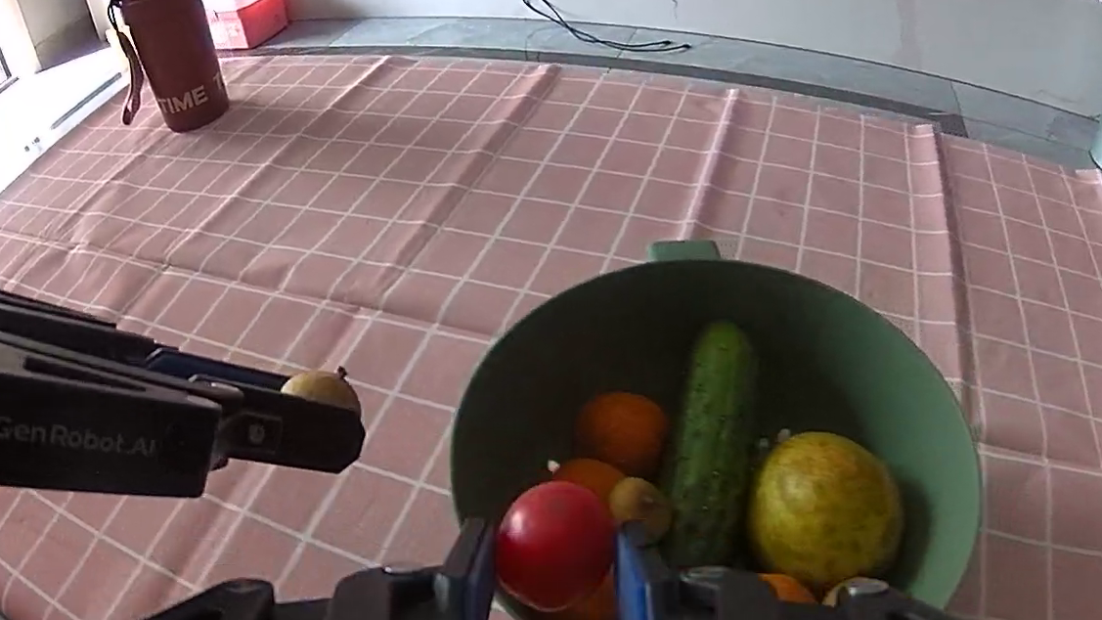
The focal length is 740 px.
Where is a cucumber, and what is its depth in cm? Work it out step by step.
Pixel: (706, 483)
Edges: (674, 442), (749, 451)
Apparent size = sqrt((749 - 674)^2 + (451 - 442)^2) = 76 px
True size: about 3.1 cm
Depth = focal length * true size / apparent size = 740 * 3.1 / 76 = 30.2 cm
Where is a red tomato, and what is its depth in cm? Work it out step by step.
Pixel: (554, 536)
Edges: (519, 599), (591, 491)
Apparent size = sqrt((591 - 519)^2 + (599 - 491)^2) = 130 px
True size: about 2.6 cm
Depth = focal length * true size / apparent size = 740 * 2.6 / 130 = 14.8 cm
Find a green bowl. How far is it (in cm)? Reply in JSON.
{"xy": [837, 369], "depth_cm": 31.3}
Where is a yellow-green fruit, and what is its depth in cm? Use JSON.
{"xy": [825, 518], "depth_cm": 25.5}
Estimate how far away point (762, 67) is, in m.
1.54
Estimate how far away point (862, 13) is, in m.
1.49
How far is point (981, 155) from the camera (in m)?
0.53
